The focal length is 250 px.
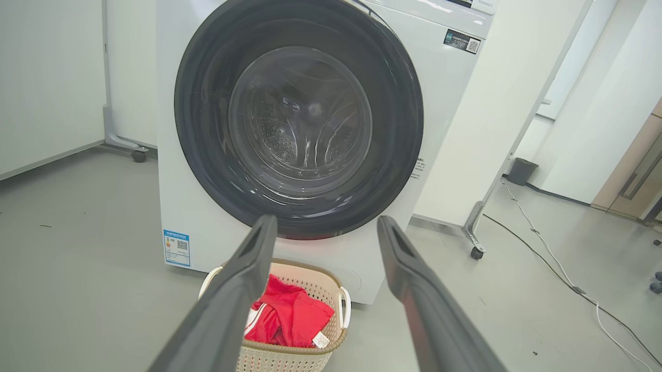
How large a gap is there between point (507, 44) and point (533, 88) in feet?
0.61

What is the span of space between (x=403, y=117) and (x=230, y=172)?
1.122 feet

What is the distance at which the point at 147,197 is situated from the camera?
2.732ft

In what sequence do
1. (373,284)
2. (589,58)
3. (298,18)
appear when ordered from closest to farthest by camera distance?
1. (298,18)
2. (373,284)
3. (589,58)

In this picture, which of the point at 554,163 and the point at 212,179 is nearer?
the point at 212,179

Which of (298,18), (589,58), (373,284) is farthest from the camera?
(589,58)

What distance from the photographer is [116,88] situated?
3.202 ft

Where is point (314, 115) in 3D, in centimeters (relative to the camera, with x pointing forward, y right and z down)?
(50.1, -3.4, -16.3)

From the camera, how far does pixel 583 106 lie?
2.10 metres

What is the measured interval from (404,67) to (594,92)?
8.931 ft

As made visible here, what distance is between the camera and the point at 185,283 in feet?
1.97

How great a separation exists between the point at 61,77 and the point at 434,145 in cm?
117.8

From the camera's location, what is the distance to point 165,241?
1.982ft

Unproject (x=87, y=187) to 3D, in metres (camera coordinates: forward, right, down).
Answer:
(0.778, -0.777, -0.035)

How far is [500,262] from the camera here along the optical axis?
1.00 meters

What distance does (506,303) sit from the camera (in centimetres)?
77.1

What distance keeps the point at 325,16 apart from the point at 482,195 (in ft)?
3.08

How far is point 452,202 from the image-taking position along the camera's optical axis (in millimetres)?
1068

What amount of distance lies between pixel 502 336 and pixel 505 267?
0.41 metres

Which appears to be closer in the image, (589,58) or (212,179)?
(212,179)

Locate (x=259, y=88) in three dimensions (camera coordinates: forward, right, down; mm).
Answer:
(475, -136, -208)

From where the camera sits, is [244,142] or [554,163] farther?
[554,163]

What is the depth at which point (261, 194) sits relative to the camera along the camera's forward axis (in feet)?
1.70
